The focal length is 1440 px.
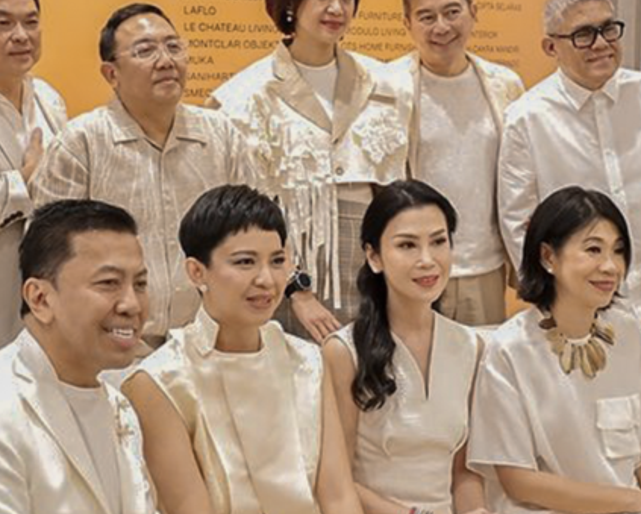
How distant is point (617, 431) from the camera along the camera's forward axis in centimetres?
325

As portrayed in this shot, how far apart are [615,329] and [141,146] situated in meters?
1.16

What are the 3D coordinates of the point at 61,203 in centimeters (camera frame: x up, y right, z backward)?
(9, -44, -244)

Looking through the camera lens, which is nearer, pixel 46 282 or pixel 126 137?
pixel 46 282

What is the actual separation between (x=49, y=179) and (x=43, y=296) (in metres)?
0.92

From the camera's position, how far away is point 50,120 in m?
3.46

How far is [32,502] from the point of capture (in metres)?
2.32

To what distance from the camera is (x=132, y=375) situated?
112 inches

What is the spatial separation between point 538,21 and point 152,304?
273cm

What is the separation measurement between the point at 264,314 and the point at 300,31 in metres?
0.97

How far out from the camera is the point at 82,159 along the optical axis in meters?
3.25

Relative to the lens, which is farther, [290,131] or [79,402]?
[290,131]

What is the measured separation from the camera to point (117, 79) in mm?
3304

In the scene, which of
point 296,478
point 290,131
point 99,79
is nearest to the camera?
point 296,478

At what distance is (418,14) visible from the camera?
12.0 feet

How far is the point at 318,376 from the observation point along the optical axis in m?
3.03

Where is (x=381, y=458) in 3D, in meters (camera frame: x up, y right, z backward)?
(-0.44, 0.13, -3.20)

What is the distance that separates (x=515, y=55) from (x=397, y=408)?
2.55 m

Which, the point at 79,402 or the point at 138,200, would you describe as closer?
the point at 79,402

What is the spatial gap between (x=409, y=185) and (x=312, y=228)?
458 millimetres

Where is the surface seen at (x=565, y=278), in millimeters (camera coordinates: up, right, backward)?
(-47, 546, -3204)

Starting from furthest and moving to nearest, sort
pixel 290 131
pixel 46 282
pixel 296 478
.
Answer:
pixel 290 131, pixel 296 478, pixel 46 282

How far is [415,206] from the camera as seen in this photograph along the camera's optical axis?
311 centimetres
